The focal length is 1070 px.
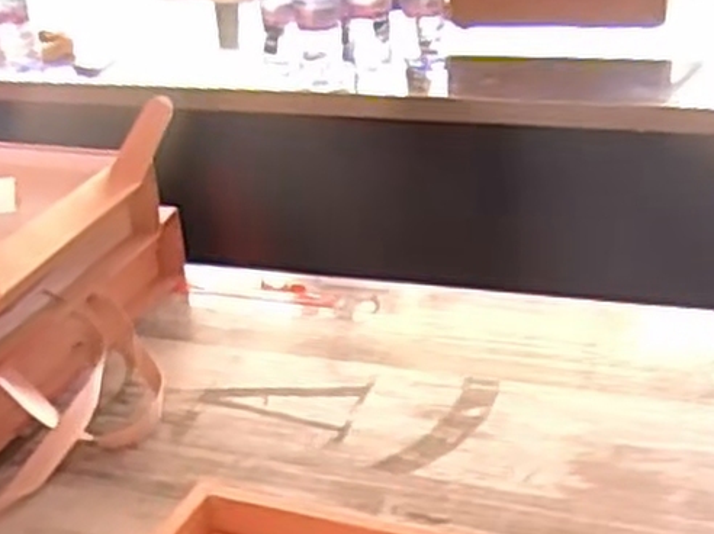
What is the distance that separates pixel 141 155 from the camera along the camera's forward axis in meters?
0.931

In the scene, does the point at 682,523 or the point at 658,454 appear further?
the point at 658,454

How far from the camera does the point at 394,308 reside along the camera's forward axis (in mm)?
1008

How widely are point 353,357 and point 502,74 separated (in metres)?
0.626

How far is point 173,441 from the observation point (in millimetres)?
831

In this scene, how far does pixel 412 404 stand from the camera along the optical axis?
85.5cm

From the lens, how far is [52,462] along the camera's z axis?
2.616ft

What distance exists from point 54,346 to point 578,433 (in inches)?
16.57

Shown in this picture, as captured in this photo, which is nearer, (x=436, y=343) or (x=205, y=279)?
(x=436, y=343)

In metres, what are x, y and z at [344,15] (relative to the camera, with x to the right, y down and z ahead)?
(-0.016, -0.330, 1.395)

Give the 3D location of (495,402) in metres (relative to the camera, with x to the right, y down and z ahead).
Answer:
(0.108, 0.106, 0.847)

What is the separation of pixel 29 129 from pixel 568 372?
3.517ft

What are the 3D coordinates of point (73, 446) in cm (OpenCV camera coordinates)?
(-21.5, 13.6, 81.2)

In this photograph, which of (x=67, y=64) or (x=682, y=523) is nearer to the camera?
(x=682, y=523)

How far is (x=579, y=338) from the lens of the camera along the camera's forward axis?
92.5cm

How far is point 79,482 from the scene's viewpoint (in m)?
0.789

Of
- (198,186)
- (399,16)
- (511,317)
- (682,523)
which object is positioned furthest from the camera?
(198,186)

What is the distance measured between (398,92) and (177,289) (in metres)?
0.504

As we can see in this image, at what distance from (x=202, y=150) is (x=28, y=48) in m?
0.734

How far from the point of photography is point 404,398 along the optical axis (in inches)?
34.03

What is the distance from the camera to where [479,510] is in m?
0.733

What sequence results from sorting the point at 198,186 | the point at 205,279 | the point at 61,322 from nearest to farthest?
the point at 61,322 → the point at 205,279 → the point at 198,186

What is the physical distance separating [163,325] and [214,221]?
1251 millimetres
